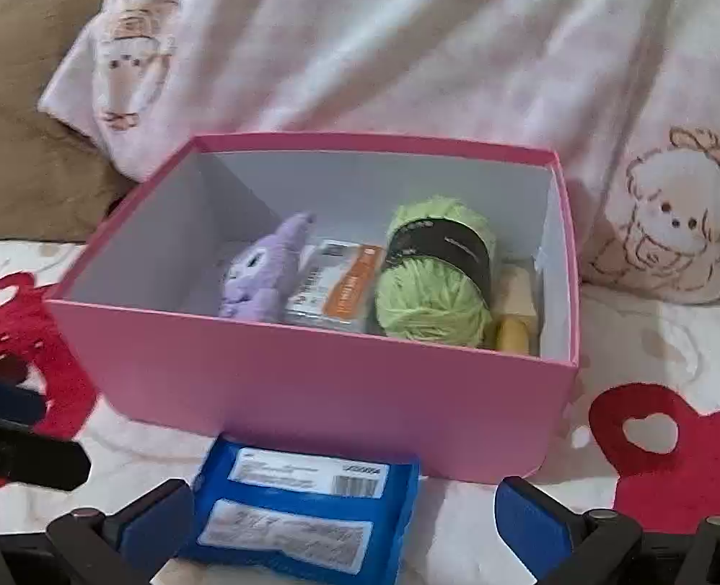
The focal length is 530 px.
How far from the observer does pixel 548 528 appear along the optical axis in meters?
0.094

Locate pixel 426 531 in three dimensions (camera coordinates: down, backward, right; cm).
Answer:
(12.5, -26.3, 3.6)

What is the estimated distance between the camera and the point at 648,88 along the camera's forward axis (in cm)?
33.4

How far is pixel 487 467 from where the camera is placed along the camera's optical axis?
10.64 inches

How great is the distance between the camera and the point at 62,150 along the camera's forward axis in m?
0.486

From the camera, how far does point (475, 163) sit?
0.375 m

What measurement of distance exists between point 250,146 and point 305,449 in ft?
0.790

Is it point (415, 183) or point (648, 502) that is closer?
point (648, 502)

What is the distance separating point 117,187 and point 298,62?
213mm

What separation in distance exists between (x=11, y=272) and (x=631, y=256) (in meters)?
0.593

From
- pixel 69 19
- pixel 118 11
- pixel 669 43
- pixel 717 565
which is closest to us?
pixel 717 565

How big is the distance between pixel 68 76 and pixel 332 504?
46.8cm

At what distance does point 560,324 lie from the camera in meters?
0.272

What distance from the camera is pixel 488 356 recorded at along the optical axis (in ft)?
0.714

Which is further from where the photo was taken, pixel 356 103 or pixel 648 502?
pixel 356 103

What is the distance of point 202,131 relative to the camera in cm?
43.9

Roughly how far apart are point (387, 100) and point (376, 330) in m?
0.183

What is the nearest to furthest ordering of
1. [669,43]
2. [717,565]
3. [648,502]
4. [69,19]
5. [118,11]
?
[717,565] < [648,502] < [669,43] < [118,11] < [69,19]

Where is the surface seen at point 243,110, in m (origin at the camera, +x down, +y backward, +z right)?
(-0.156, -0.430, -0.096)

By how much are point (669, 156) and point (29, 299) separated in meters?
0.563

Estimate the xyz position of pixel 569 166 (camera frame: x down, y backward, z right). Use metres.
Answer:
(-0.096, -0.368, 0.153)

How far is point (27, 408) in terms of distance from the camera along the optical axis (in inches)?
7.86

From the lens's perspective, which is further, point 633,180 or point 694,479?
point 633,180
